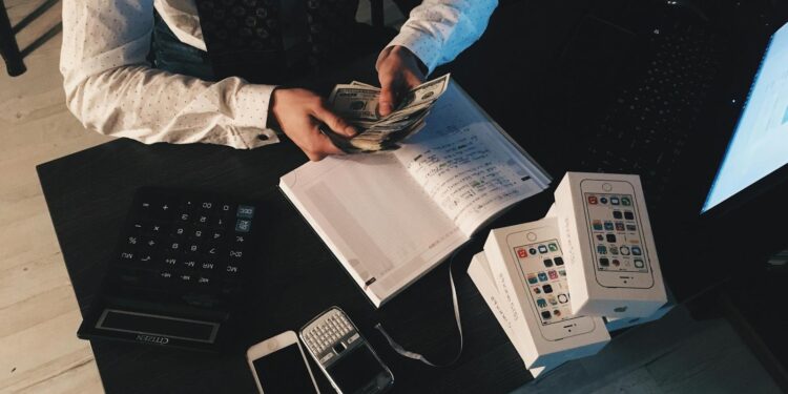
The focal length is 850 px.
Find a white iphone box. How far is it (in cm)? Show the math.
Position in the image: (540, 294)
Opposite edges: (509, 227), (571, 358)
Size in pixels = sqrt((571 - 509)**2 + (358 - 227)**2) = 145 px
Real size ~ 14.6 cm
Distance = focal length * real size / size in pixels = 850 * 14.6 / 145 = 85.6 cm
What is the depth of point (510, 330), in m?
0.881
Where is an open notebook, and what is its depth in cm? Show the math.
Position in the image: (414, 195)
Opposite edges: (322, 237), (521, 149)
Size in pixels = sqrt((521 - 322)**2 + (237 - 149)**2) = 218 px
Real size ~ 24.2 cm
Distance = focal length * real size / size in pixels = 850 * 24.2 / 218 = 94.4 cm
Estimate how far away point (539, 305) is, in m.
0.841
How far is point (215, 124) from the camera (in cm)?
97.7
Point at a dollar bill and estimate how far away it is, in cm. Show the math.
Position in the image: (377, 125)
Opposite edges: (322, 129), (446, 89)
Size in pixels = sqrt((446 - 322)**2 + (129 - 89)**2) = 130 px
Real size ~ 14.5 cm
Distance = focal length * real size / size in pixels = 850 * 14.5 / 130 = 94.8 cm
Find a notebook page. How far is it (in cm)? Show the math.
Position in the image: (372, 219)
Opposite edges: (298, 168), (437, 263)
Size in pixels = sqrt((437 - 298)**2 + (263 - 168)**2) = 168 px
Real size ~ 18.3 cm
Distance = focal length * real size / size in pixels = 850 * 18.3 / 168 = 92.6 cm
